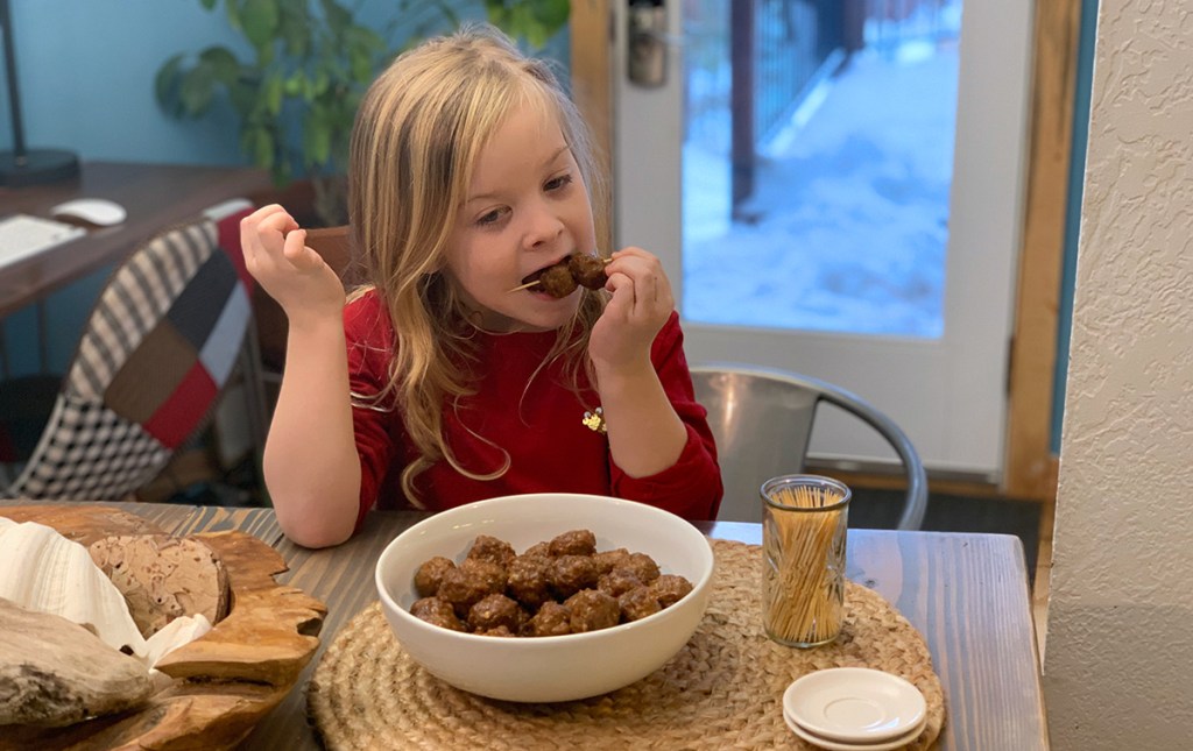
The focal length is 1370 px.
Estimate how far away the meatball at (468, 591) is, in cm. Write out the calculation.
Opposite edges: (444, 600), (500, 566)
Actual size ~ 4.8 cm
Size in the image = sqrt((500 - 444)**2 + (600 - 566)**2) = 66 px
Distance = focal length * actual size / size in the image = 1370 * 4.8 / 66 = 99.6 cm
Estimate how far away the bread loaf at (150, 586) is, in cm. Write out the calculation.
Opposite edges: (94, 562), (222, 562)
Actual size ~ 9.5 cm
Size in the image = 222 - 94 = 128 px
Distance = focal length * actual size / size in the image = 1370 * 9.5 / 128 = 101.7 cm
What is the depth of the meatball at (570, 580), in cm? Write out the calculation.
Opposite edges: (547, 576), (598, 575)
Actual size ~ 3.8 cm
Size in the image = sqrt((598 - 547)**2 + (576 - 575)**2) = 51 px
Distance = focal length * actual size / size in the image = 1370 * 3.8 / 51 = 102.1 cm
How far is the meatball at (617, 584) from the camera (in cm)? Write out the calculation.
Opposite edges: (599, 590), (633, 574)
Actual size ~ 2.8 cm
Size in the image = sqrt((633 - 599)**2 + (590 - 574)**2) = 38 px
Distance = focal length * actual size / size in the image = 1370 * 2.8 / 38 = 100.9 cm
